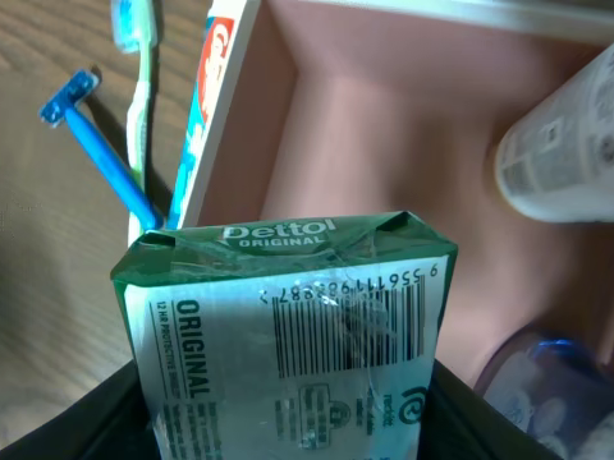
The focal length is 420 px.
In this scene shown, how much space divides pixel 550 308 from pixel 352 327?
0.19 m

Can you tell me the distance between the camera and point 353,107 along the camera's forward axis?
0.23 m

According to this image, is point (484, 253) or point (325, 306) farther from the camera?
point (484, 253)

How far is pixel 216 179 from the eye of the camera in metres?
0.17

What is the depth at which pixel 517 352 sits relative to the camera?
0.665 feet

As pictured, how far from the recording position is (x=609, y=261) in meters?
0.21

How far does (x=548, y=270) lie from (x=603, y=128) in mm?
120

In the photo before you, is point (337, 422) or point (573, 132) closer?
point (337, 422)

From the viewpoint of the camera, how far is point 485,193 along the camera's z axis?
0.22 metres

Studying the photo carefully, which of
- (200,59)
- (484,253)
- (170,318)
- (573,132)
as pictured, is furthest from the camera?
(200,59)

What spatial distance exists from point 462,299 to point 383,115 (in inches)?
4.16

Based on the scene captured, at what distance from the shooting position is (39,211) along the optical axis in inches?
10.29

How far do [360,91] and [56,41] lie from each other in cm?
20.3

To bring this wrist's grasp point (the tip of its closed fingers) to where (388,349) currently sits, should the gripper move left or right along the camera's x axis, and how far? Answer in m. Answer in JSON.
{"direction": "right", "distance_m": 0.018}

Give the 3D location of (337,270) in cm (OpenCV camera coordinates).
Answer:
(0.4, 0.6, 6.2)

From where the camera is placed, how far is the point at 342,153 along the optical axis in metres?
0.23

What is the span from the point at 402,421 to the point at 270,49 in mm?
154

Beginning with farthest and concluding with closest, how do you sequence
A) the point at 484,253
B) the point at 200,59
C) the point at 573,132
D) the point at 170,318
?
the point at 200,59
the point at 484,253
the point at 573,132
the point at 170,318

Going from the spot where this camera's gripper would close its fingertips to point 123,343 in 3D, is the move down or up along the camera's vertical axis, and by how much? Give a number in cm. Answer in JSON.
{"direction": "down", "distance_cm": 3.6}

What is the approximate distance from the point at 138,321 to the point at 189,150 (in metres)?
0.18

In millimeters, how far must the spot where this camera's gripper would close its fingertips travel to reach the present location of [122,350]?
194

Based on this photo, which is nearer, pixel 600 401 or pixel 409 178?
pixel 600 401

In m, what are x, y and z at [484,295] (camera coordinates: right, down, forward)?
(0.090, 0.034, 0.217)

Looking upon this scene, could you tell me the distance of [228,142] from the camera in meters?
0.17

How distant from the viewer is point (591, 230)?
0.687ft

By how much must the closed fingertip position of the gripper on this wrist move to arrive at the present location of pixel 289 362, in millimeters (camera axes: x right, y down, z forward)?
(3, -13, -29)

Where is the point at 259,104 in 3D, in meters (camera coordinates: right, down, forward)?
(-0.022, -0.056, 0.184)
